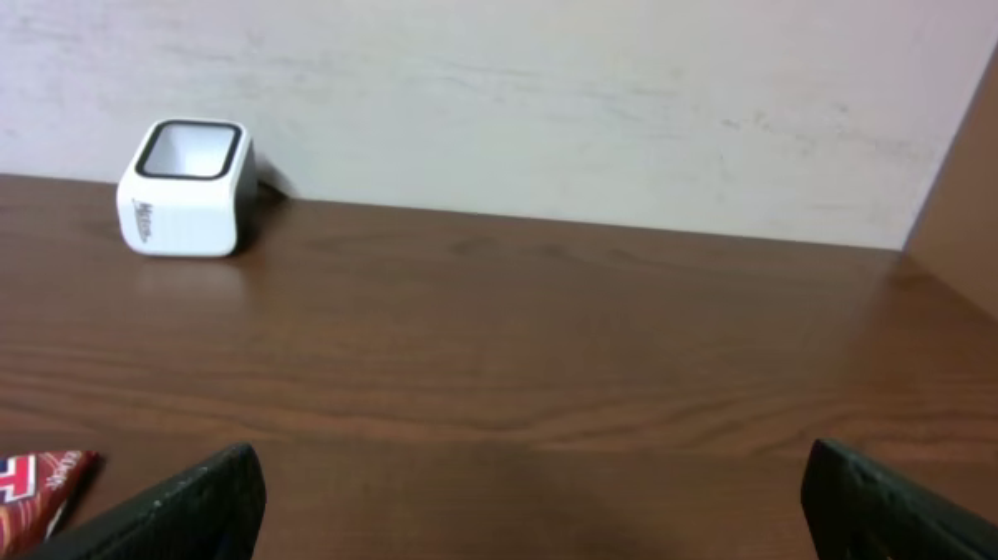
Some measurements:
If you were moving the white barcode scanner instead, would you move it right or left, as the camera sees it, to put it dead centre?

right

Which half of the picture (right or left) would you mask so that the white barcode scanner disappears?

left

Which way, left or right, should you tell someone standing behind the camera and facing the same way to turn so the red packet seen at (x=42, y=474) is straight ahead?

left

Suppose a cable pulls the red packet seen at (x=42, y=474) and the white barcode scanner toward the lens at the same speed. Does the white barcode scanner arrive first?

no

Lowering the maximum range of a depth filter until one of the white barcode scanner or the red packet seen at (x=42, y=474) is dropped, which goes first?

the white barcode scanner

